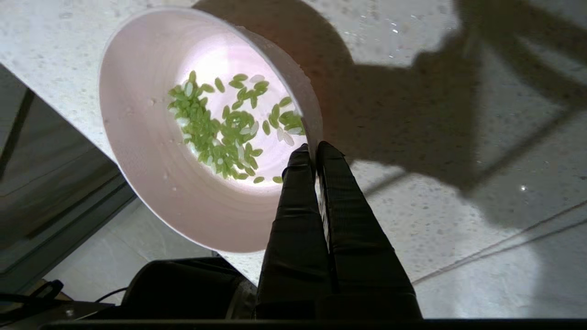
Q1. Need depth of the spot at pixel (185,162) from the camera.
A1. 196 mm

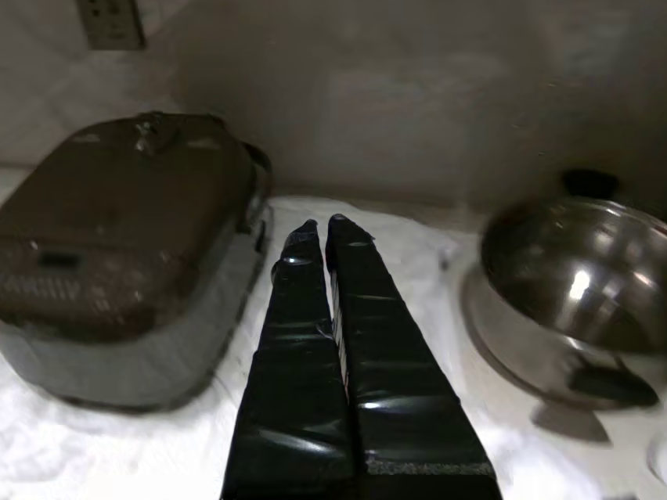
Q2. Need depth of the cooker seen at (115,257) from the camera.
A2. 446 mm

